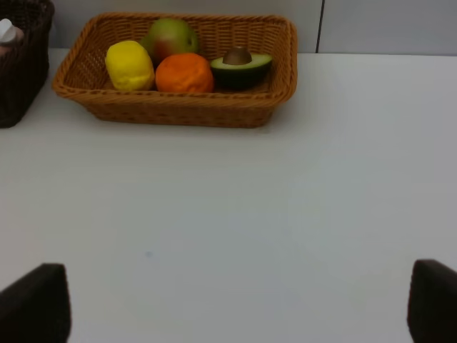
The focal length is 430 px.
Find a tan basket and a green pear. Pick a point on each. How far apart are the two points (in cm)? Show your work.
Tan basket: pixel (81, 80), depth ≈ 57.0 cm
Green pear: pixel (168, 37), depth ≈ 56.7 cm
Offset in the image plane ≈ 12.8 cm
Depth offset = 57.0 - 56.7 = 0.3 cm
Total distance = √(offset in the image plane² + depth offset²) = √(12.8² + 0.3²) = 12.8 cm
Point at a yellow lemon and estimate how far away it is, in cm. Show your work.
Position in the image: (129, 63)
Edge pixels: (107, 71), (152, 62)
Apparent size = √((152 - 107)² + (71 - 62)²) = 46 px
Real size ≈ 5.7 cm
Depth = focal length · real size / apparent size = 430 · 5.7 / 46 = 53.3 cm
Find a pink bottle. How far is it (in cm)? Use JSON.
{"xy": [11, 35], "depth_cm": 52.3}
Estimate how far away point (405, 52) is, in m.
0.658
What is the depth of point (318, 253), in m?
0.433
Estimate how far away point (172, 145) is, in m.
0.547
